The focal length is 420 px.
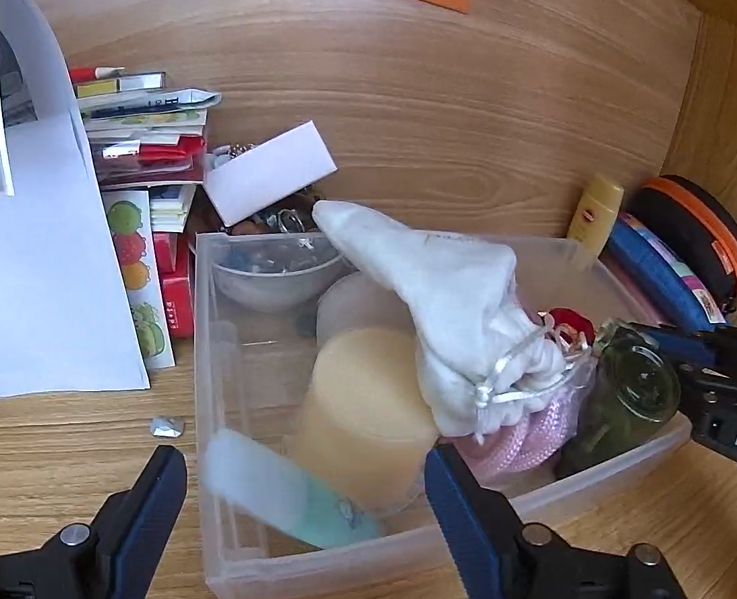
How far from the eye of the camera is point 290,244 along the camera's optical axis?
0.698ft

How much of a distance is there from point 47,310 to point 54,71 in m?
0.121

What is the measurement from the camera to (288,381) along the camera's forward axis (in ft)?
0.749

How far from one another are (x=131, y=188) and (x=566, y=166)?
0.384 metres

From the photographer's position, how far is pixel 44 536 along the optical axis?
0.124 meters

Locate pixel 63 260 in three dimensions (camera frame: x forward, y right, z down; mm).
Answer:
(148, -134, -22)

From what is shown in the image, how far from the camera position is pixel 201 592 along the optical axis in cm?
12.9

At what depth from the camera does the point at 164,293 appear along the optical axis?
7.96 inches

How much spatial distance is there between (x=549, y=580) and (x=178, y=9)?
315 millimetres

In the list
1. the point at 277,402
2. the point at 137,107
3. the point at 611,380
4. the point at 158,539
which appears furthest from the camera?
the point at 277,402

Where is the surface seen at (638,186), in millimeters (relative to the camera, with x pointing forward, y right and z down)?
(419, 336, -146)

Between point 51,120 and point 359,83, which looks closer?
point 51,120

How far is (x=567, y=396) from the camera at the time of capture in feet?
0.509

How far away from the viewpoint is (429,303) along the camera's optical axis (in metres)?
0.117

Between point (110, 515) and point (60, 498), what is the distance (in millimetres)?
131

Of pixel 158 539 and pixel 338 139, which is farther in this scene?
pixel 338 139

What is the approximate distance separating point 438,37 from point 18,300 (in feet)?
1.050

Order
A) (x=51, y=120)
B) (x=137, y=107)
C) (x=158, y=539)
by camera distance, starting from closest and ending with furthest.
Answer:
(x=158, y=539), (x=51, y=120), (x=137, y=107)

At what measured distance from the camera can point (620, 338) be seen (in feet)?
0.495

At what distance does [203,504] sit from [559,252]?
0.890 ft

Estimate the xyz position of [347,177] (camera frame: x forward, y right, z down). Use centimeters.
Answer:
(31.5, -1.4, -9.5)

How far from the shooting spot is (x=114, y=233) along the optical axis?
0.557 ft

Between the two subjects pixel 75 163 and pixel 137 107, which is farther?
pixel 137 107
